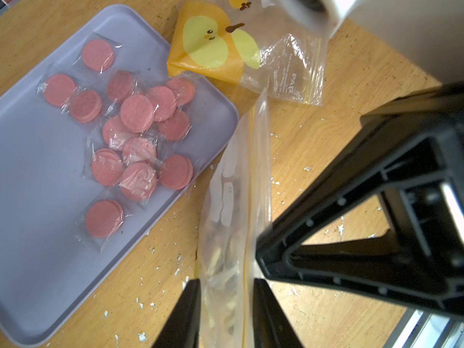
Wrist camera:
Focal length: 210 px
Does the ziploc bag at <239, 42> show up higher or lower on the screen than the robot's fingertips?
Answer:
higher
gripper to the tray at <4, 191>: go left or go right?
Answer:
left
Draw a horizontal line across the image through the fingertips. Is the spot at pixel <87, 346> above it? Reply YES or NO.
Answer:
NO
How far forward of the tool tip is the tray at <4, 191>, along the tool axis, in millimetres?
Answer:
approx. 168 millimetres
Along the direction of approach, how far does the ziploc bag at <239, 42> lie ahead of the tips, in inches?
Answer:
approx. 8.7 inches
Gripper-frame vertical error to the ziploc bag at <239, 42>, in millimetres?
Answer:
up: 106 millimetres
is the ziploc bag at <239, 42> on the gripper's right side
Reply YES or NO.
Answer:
YES
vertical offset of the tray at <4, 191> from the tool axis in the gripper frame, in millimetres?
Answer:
down: 54 millimetres
